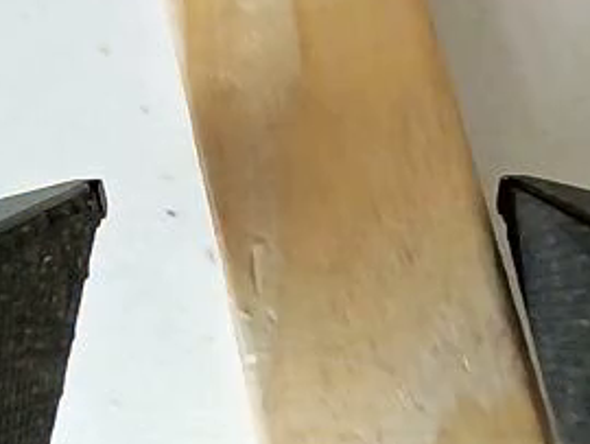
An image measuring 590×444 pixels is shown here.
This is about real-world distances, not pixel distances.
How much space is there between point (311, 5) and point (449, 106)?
2.5 centimetres

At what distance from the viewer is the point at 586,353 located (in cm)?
7.7

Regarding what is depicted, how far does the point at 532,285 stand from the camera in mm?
90

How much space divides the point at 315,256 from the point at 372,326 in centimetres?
1.2

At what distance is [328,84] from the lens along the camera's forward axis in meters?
0.095

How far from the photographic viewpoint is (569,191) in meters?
0.089

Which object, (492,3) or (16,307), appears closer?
(16,307)

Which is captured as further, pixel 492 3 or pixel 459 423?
pixel 492 3

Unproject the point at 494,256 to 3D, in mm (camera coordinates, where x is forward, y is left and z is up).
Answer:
(93, -27, -5)

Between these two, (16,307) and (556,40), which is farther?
(556,40)

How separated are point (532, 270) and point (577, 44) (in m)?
0.056

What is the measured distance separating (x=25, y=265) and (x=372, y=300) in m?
0.045

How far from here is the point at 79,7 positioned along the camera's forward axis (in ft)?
0.432

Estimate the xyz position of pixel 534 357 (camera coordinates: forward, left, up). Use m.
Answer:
(0.092, -0.032, -0.018)

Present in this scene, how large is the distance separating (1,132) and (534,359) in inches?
4.13

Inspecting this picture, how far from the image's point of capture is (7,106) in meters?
0.131

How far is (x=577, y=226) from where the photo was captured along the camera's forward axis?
0.255 feet

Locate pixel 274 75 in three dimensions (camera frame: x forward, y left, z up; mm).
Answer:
(96, 3, 22)

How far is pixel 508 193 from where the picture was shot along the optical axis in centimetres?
9.5

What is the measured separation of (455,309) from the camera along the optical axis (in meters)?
0.091
